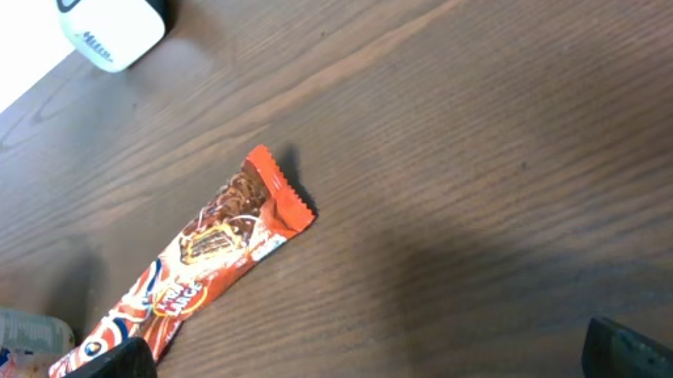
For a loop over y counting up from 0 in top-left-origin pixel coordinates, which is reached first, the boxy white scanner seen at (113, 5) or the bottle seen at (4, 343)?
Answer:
the boxy white scanner
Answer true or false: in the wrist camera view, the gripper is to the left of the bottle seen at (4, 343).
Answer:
false
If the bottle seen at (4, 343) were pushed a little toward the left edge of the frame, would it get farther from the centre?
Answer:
yes
